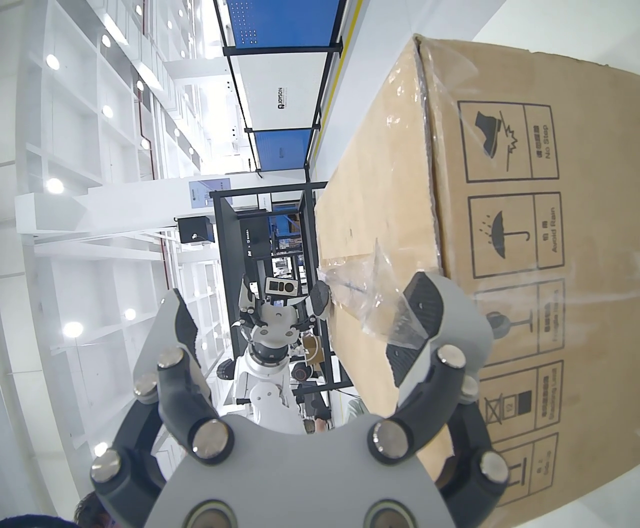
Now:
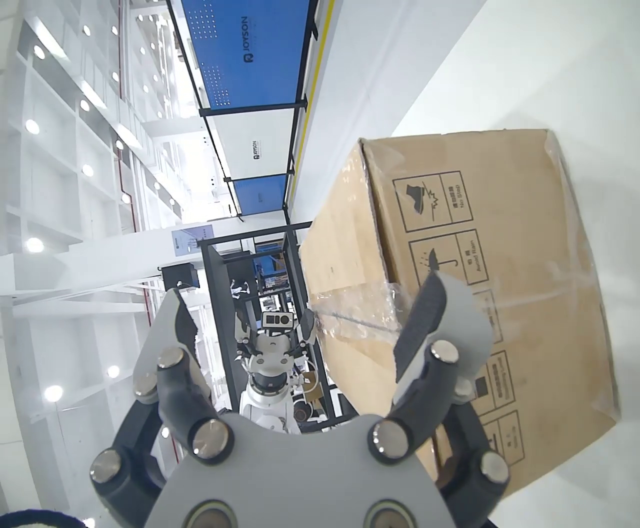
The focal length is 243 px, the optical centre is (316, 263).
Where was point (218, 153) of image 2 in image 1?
[240, 100]
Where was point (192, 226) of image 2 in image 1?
[210, 178]
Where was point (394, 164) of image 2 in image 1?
[462, 79]
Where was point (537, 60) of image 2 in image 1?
out of view
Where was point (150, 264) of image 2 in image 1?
[166, 214]
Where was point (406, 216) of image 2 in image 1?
[470, 159]
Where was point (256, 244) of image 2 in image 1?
[273, 202]
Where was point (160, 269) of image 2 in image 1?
[176, 220]
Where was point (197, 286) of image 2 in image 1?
[212, 240]
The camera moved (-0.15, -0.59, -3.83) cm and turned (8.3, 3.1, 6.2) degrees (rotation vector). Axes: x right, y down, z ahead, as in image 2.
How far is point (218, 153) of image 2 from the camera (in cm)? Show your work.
In image 1: (240, 100)
Lens distortion: too large to triangulate
Depth by eye ~ 251.8 cm
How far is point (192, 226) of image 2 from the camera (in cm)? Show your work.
In image 1: (210, 178)
Lens distortion: small
Without the rotation = (210, 178) rotated by (-8.3, -3.1, -6.2) degrees = (191, 226)
Disparity in x = 191 - 192 = -1 px, too small to triangulate
Depth by eye ~ 360.3 cm
